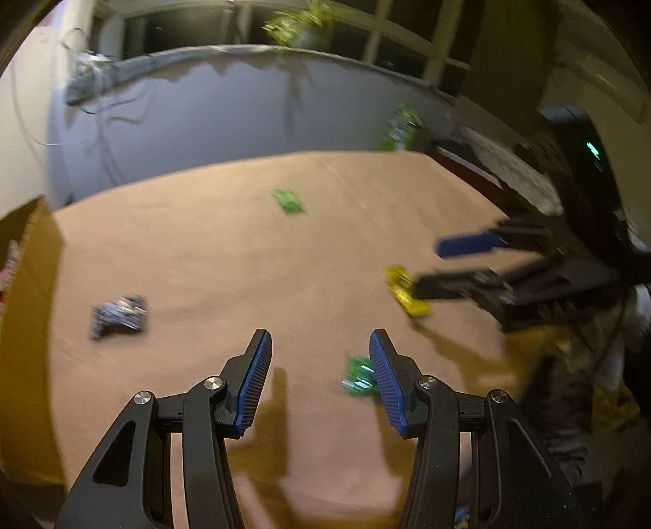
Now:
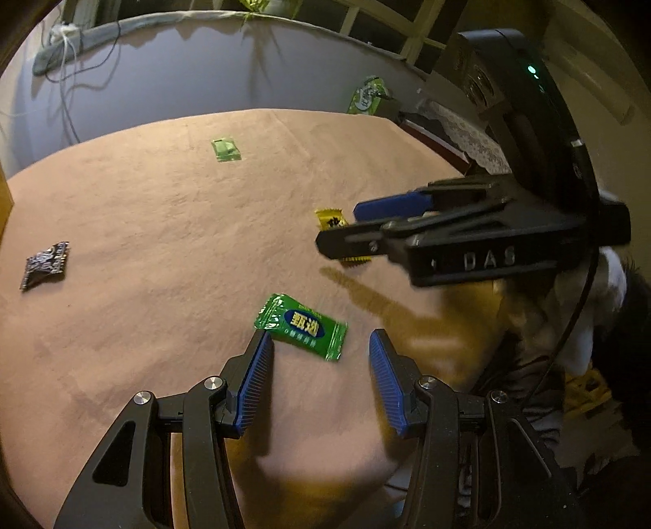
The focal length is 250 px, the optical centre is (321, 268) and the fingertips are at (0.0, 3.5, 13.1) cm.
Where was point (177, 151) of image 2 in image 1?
[240, 202]
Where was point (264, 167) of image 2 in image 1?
[327, 220]
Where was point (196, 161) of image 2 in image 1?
[261, 214]
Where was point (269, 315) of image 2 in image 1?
[359, 372]
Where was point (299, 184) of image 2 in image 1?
[362, 239]
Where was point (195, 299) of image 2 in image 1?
[292, 359]
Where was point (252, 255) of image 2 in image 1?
[334, 315]
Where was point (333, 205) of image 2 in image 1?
[396, 261]
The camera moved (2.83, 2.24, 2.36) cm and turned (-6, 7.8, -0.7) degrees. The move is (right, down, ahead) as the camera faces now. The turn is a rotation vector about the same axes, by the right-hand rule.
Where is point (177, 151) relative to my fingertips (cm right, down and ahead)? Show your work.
Same point in image 1: (240, 202)
Lens distortion: too large to triangulate
Estimated depth ≈ 20.1 cm
Right of the camera ≈ -14.5 cm
Down from the camera ≈ -11.8 cm
Offset = (right, down, depth) - fingertips = (-14.5, -11.8, 20.1) - (0.0, 3.5, 13.1) = (-14.5, -15.3, 7.0) cm
Is that point where the fingertips would close? no
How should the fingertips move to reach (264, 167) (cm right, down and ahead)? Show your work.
Same point in image 1: (327, 220)
Lens distortion: too large to triangulate
Estimated depth ≈ 21.8 cm
Right of the camera ≈ -5.4 cm
Down from the camera ≈ -9.6 cm
Offset = (right, down, depth) - fingertips = (-5.4, -9.6, 21.8) - (0.0, 3.5, 13.1) = (-5.4, -13.1, 8.7) cm
Is that point where the fingertips would close? no
